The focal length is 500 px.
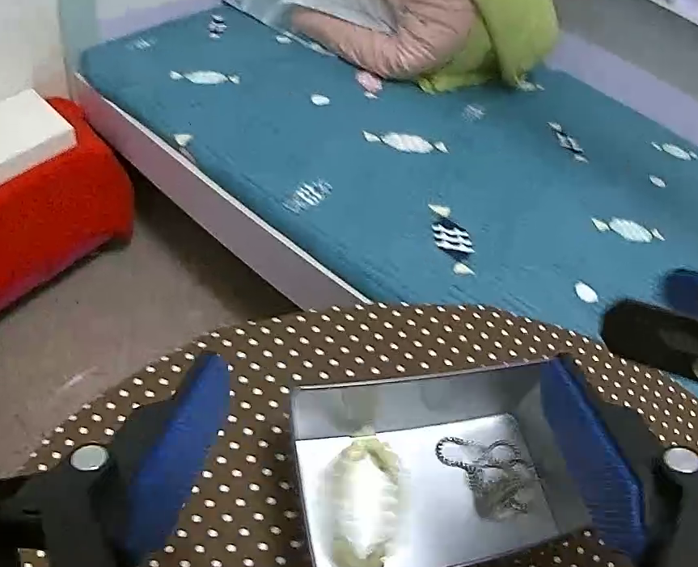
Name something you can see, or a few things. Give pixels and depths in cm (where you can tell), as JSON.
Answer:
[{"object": "grey metal tray", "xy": [386, 402], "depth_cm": 24.5}, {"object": "pale green bead bracelet", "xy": [369, 504]}, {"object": "blue mattress", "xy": [467, 177], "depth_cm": 95.3}, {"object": "silver chain necklace", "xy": [495, 476]}, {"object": "red stool", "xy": [28, 208], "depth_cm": 92.2}]

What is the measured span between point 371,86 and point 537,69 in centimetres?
63.9

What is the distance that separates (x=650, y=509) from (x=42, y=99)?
134.3 cm

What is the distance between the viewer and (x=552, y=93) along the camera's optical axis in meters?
1.293

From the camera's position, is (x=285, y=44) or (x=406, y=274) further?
(x=285, y=44)

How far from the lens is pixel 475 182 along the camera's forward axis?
942mm

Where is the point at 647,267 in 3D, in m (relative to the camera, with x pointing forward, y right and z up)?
(0.830, 0.570, 0.018)

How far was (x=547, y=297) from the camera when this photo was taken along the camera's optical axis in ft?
2.486

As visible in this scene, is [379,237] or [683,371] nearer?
[683,371]

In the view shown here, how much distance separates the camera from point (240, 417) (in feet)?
0.910

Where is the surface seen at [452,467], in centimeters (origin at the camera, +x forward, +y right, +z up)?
(27.1, 5.8, -10.8)

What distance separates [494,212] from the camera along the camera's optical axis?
0.887m

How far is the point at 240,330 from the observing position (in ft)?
1.036

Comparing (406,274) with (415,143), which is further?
(415,143)

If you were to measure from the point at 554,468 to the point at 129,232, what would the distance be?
4.002 feet

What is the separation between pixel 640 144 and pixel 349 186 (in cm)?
88.8

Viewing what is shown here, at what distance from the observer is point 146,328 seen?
111.1cm

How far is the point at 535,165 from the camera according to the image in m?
1.016
